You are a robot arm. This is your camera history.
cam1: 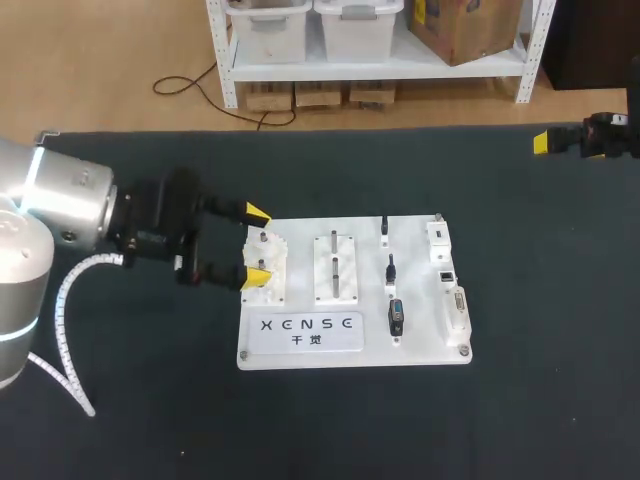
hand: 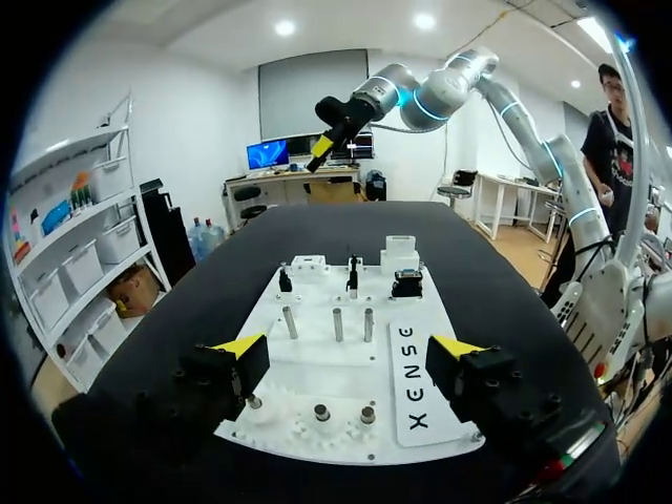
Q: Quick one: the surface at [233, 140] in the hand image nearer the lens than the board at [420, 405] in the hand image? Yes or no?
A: No.
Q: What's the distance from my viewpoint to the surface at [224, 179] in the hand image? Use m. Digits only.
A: 2.33
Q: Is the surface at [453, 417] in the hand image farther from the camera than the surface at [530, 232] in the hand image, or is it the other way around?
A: surface at [530, 232] in the hand image
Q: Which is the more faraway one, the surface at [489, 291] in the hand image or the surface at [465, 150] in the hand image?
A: surface at [465, 150] in the hand image
